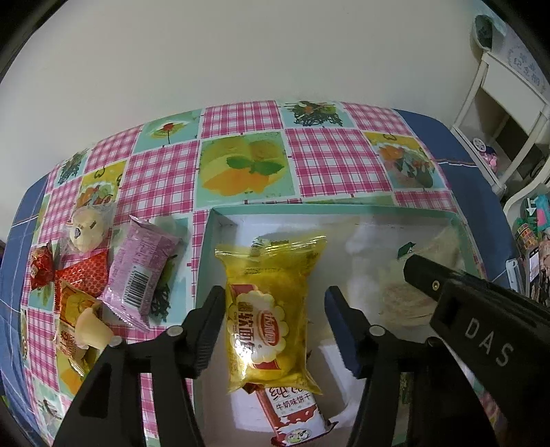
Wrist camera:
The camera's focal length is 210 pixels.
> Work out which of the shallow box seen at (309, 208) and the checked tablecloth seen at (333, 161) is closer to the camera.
The shallow box
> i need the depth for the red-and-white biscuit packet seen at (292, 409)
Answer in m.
0.118 m
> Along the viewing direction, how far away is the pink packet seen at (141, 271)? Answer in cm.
16.3 cm
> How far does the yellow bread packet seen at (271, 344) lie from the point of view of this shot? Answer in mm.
123 mm
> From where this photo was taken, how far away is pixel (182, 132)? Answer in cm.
27.9 cm
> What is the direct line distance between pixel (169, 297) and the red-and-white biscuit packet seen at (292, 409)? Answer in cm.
15.1 cm
